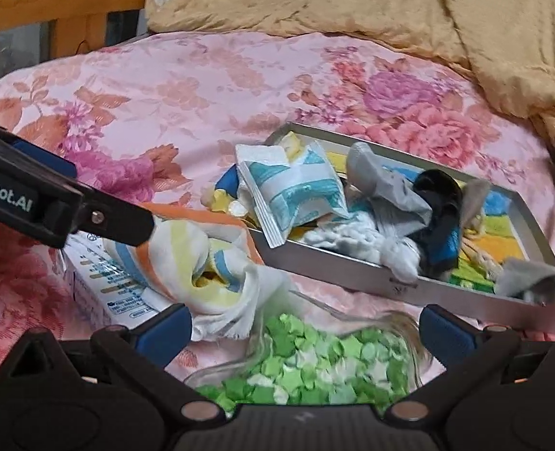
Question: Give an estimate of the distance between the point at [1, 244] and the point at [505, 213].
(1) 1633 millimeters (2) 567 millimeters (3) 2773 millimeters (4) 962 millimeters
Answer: (2) 567 millimeters

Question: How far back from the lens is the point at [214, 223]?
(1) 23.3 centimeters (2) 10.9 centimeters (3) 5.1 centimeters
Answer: (1) 23.3 centimeters

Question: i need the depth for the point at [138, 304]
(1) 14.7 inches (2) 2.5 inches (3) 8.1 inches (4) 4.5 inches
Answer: (3) 8.1 inches

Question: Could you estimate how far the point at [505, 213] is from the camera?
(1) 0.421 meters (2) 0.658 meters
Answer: (1) 0.421 meters

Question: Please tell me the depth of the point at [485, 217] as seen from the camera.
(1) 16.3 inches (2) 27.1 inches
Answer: (1) 16.3 inches

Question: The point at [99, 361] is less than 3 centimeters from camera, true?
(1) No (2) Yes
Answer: (1) No

